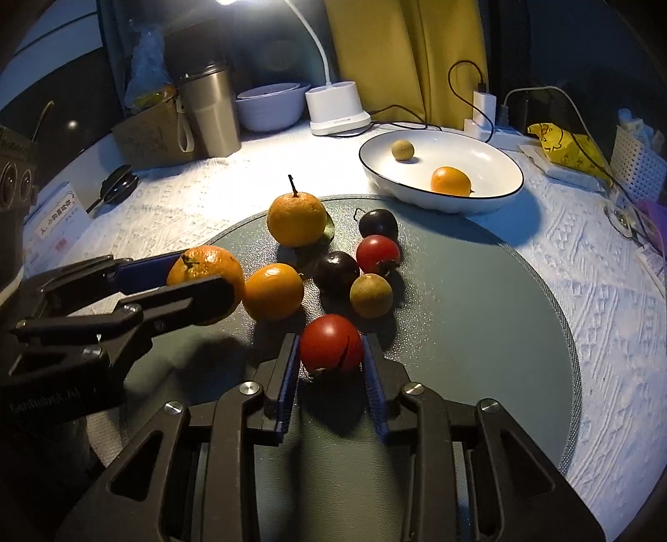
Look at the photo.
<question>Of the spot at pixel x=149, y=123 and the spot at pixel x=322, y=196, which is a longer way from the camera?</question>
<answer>the spot at pixel x=149, y=123</answer>
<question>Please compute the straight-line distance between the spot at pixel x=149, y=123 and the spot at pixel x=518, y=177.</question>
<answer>22.3 inches</answer>
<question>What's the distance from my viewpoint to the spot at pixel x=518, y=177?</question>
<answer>7.7 inches</answer>
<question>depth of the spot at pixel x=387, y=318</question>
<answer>5.7 inches</answer>
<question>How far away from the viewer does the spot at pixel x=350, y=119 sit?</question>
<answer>14.8 inches</answer>
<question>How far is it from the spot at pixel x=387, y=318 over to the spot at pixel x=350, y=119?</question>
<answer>14.4 inches</answer>
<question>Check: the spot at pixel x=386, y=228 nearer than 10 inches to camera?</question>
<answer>yes</answer>
